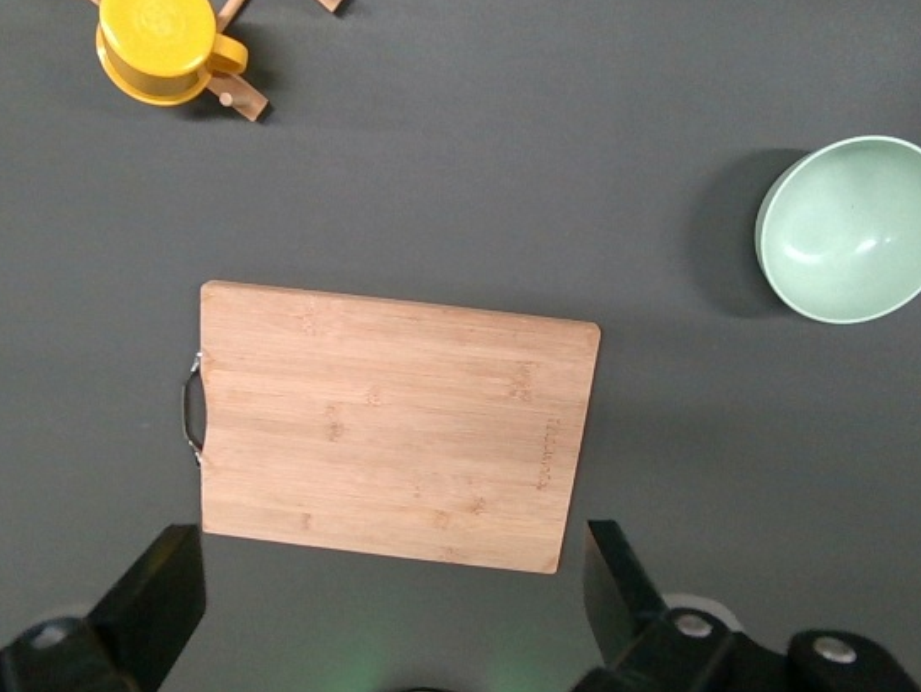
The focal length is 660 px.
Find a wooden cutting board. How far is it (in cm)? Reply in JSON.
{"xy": [397, 426], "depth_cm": 56.1}
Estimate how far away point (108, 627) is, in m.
0.113
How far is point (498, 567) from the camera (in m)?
0.598
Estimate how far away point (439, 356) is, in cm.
54.2
